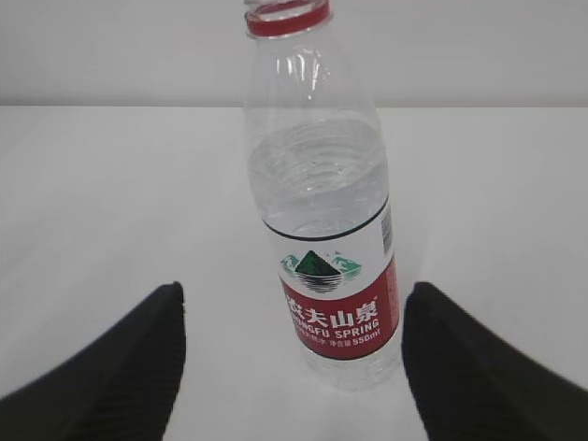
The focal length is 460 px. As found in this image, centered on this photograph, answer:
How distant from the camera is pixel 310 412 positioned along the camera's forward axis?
0.902 ft

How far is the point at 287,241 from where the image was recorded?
21.0cm

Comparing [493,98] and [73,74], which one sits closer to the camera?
[493,98]

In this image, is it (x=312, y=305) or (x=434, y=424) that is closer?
(x=434, y=424)

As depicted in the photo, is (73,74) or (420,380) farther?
(73,74)

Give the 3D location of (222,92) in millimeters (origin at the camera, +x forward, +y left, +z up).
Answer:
(607, 95, 170)

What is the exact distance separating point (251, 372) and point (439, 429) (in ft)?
0.724

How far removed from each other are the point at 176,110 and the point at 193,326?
0.393 m

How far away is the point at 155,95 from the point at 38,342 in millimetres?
401

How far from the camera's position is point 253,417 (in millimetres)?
280

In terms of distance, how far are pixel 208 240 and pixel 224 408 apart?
16.2cm

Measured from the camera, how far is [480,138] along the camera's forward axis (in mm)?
448

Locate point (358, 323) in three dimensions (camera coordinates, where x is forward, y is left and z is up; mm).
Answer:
(239, -33, -53)

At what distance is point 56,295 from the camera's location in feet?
1.305

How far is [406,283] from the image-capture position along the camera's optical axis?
0.334 metres

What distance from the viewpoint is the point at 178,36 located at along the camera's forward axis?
0.572 m

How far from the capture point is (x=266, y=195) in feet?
0.665

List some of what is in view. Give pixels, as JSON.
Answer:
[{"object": "upright Nongfu Spring water bottle", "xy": [322, 211]}]
